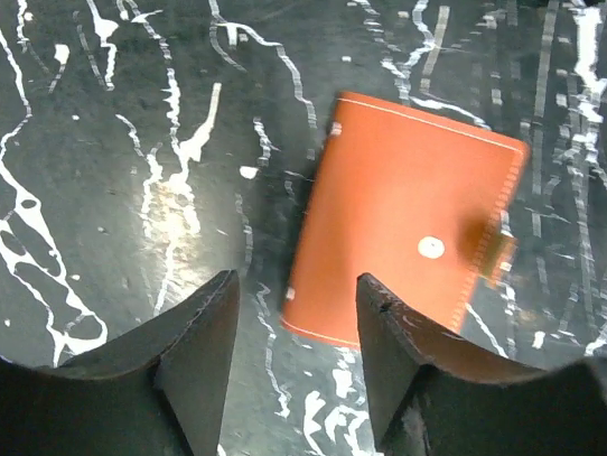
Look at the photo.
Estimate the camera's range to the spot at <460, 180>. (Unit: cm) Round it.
18 cm
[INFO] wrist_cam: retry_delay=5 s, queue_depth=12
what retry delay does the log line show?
The retry delay is 5 s.
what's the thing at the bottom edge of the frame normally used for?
Grasping and picking up objects
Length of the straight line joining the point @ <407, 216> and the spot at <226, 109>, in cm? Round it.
9 cm
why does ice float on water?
Ice is less dense than liquid water because its molecules form a more open crystal structure.
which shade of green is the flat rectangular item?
It's not green, it's orange
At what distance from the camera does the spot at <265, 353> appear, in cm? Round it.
21 cm
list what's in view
A flat orange rectangular item with a small clasp-like tab, two black gripper fingers, and a glossy black surface with white veining.
